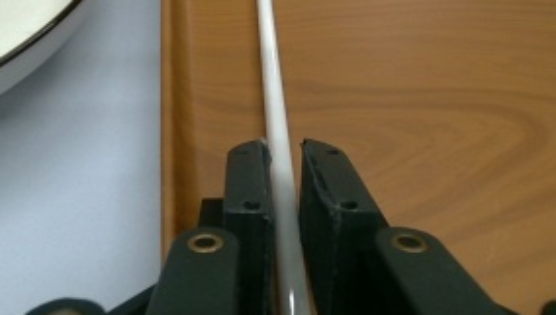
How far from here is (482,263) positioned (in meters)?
0.118

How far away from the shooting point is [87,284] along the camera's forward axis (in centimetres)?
9.9

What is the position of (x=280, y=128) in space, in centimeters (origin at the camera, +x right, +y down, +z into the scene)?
(0.1, -0.9, 12.5)

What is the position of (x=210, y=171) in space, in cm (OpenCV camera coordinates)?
(-1.9, 0.4, 11.7)

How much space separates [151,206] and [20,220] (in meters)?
0.033

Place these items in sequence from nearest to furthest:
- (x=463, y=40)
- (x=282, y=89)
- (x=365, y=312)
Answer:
(x=365, y=312), (x=282, y=89), (x=463, y=40)

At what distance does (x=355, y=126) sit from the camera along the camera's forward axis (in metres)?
0.133

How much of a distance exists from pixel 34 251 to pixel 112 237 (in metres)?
0.019

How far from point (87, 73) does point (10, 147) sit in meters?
0.033

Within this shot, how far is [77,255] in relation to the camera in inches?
3.99

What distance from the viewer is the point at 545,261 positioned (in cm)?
12.1

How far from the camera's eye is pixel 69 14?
0.328 feet

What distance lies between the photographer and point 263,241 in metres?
0.075

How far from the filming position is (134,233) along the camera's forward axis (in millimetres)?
107

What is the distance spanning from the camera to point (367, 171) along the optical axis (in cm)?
12.6

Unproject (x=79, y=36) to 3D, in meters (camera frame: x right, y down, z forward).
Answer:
(-0.067, -0.041, 0.137)

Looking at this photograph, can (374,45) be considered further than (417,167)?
Yes

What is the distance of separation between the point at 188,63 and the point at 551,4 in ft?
0.501

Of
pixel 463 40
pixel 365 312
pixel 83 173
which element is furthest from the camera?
pixel 463 40

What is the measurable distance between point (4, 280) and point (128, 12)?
9.6 cm

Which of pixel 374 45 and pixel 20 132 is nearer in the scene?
pixel 20 132

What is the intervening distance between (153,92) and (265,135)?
0.127 ft
